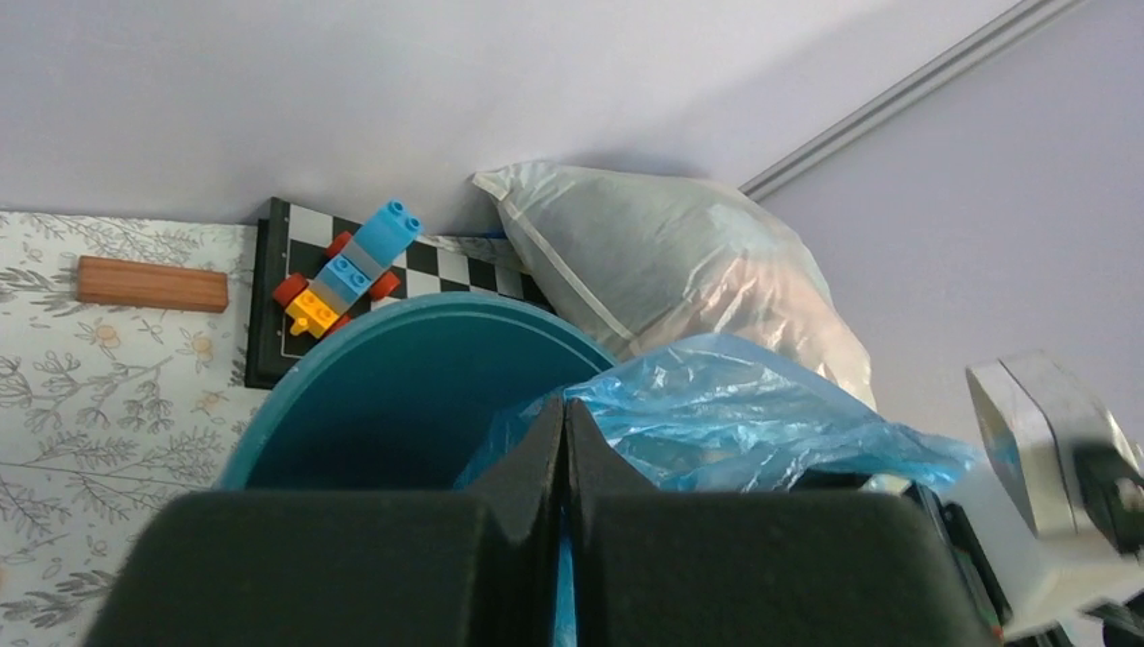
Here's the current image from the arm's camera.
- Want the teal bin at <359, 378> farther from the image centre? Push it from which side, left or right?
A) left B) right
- B)
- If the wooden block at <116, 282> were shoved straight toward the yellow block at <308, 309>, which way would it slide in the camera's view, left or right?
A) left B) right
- B)
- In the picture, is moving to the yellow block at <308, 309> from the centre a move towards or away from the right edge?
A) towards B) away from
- B)
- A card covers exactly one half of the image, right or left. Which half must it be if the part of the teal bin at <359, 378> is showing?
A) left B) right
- B)
